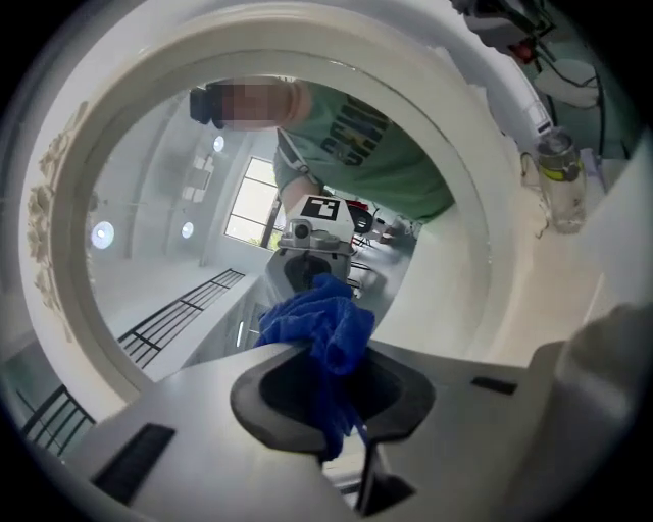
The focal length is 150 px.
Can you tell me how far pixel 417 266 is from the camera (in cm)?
49.3

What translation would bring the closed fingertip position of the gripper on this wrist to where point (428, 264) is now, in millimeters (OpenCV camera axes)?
(322, -44, 332)

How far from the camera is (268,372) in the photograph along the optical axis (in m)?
0.059

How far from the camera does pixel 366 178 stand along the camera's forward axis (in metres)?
0.445

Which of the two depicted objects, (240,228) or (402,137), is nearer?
(402,137)

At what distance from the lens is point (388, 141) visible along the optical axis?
33.6cm

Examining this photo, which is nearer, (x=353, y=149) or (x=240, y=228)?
(x=353, y=149)

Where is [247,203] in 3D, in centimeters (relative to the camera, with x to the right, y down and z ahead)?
(-252.5, -189.7, 451.9)

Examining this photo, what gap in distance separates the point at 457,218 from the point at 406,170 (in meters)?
0.211

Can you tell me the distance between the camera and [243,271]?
4.722m

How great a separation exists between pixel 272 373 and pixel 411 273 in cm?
56.5

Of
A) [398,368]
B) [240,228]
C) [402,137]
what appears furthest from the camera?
[240,228]

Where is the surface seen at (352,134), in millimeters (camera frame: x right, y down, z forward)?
(75, -350, 348)

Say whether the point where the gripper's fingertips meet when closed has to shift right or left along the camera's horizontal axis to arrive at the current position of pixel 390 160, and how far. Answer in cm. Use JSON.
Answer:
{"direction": "right", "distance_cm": 17.8}

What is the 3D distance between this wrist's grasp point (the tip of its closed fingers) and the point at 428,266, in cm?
46.1

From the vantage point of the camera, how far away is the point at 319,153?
16.45 inches

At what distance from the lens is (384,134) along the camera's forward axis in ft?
1.062

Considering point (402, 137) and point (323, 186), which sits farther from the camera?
point (323, 186)

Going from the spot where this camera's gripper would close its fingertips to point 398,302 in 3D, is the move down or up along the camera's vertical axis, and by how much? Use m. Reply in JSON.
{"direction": "down", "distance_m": 0.096}

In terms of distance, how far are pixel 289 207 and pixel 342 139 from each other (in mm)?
278

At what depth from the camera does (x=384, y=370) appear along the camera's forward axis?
65 mm

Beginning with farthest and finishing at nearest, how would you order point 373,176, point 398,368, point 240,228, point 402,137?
point 240,228 > point 373,176 > point 402,137 > point 398,368

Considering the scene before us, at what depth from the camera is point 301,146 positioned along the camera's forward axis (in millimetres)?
415

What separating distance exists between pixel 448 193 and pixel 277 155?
1.941 feet

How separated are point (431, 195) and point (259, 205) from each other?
5115mm

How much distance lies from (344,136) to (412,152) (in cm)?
19.5

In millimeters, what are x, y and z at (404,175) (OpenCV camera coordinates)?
(238, -258, 398)
